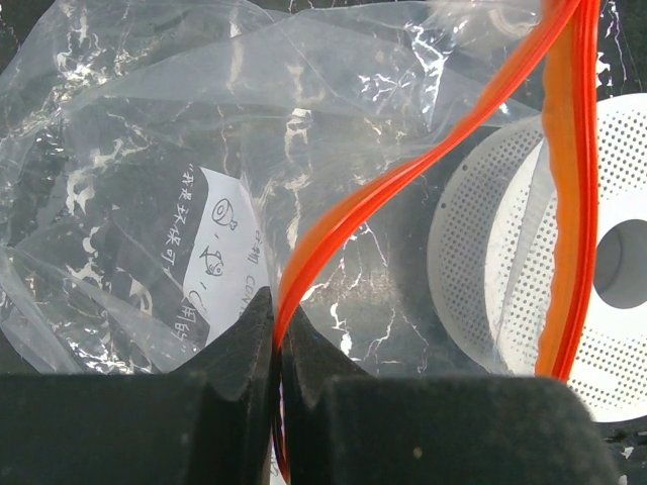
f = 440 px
Taking the point at (135, 171) as the closer one, how much farther is the white perforated disc @ (632, 263) in meters? 0.047m
Figure out whether the point at (380, 348) or the point at (210, 65) is nearer the camera. The point at (210, 65)
How much distance separates the camera from the point at (80, 67) in meters? 0.239m
What distance is the point at (406, 149) from the camera at in meters? 0.294m
Camera distance of the point at (345, 303) in meters? 0.302m
